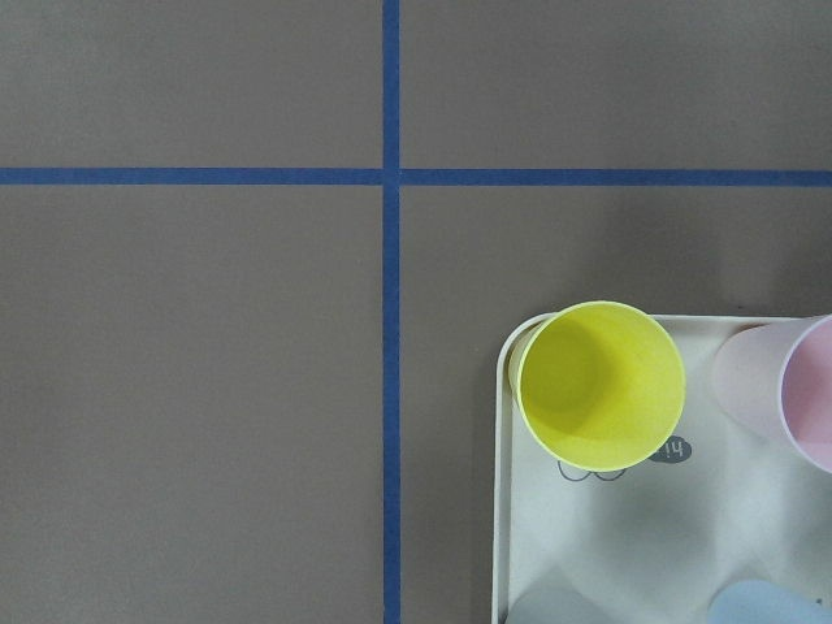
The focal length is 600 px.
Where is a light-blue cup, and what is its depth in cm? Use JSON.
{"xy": [746, 601], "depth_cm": 34.6}
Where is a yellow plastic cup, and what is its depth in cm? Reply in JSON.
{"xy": [596, 373], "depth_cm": 35.1}
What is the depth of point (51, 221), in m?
0.352
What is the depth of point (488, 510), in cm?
35.6
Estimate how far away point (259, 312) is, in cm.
35.4
